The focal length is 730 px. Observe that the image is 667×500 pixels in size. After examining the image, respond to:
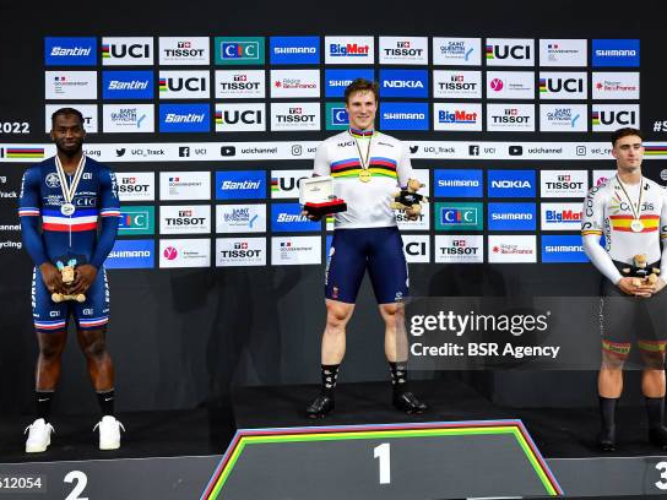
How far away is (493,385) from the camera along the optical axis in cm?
501

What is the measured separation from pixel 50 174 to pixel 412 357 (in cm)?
197

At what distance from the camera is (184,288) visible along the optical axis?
4.77m

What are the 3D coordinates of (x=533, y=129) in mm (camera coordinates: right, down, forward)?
(1355, -816, 4919)

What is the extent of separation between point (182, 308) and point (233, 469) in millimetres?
1659

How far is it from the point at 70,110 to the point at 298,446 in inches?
76.9

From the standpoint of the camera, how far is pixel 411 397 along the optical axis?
372 centimetres

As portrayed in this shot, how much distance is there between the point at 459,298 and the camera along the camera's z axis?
4529mm

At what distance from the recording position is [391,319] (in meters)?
3.71

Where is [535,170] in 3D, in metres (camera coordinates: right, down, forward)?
(1.36, -0.53, 4.92)

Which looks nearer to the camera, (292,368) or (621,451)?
(621,451)

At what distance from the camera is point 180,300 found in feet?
15.7

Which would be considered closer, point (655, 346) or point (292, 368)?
point (655, 346)

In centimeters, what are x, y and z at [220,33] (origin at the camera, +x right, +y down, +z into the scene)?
(-74, -141, 472)

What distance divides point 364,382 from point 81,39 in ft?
9.31

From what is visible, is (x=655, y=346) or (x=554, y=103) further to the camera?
(x=554, y=103)

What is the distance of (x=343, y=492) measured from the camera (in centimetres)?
338

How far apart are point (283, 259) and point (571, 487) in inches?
88.4

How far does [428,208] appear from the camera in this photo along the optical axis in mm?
4860

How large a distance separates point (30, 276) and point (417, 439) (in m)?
2.76

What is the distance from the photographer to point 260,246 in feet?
15.7
